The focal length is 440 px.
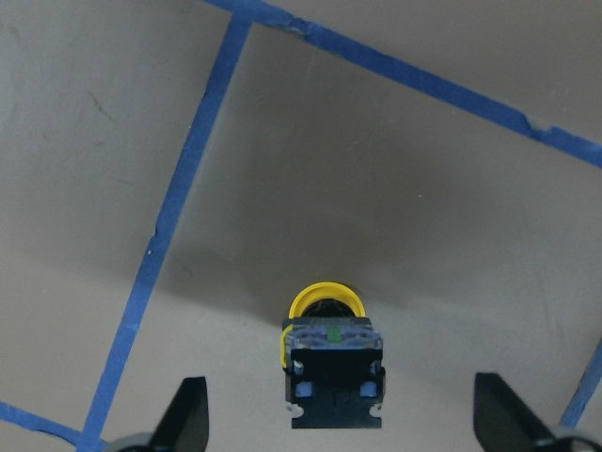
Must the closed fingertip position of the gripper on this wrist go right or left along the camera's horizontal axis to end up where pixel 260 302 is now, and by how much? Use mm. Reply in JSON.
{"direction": "left", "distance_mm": 35}

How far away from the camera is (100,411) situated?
9.24 inches

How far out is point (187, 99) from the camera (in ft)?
0.703

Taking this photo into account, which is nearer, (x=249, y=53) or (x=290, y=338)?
(x=290, y=338)

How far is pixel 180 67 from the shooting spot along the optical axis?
8.36 inches

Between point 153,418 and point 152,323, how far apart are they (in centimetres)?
5.4

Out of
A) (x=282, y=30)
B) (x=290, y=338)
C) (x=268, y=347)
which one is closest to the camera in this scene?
(x=290, y=338)

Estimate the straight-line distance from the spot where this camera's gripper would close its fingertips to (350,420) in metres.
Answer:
0.015

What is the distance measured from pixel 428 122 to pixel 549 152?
2.51 inches

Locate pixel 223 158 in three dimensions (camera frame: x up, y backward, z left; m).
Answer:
(0.033, -0.218, 0.041)

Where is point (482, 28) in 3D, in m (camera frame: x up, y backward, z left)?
(0.096, -0.211, -0.086)

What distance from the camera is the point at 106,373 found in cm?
23.2

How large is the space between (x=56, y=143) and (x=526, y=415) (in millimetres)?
228

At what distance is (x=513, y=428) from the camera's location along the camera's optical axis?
116 mm

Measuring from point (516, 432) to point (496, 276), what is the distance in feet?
0.408

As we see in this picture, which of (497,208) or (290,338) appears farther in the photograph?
(497,208)

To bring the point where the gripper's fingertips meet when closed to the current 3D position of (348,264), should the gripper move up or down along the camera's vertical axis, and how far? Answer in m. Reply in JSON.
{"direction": "up", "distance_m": 0.038}

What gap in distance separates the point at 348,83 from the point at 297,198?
2.43 inches

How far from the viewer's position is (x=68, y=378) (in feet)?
0.762

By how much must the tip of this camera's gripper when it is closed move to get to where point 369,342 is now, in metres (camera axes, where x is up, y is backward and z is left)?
(0.015, -0.003, -0.012)

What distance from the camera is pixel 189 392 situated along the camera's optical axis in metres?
0.133

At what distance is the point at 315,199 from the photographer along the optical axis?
8.71 inches

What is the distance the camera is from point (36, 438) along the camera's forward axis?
0.236 m

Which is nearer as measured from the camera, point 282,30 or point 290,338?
point 290,338

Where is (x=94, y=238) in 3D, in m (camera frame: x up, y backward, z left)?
(-0.007, -0.223, 0.108)

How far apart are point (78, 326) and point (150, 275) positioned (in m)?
0.048

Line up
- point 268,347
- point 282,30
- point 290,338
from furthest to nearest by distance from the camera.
point 268,347 > point 282,30 > point 290,338
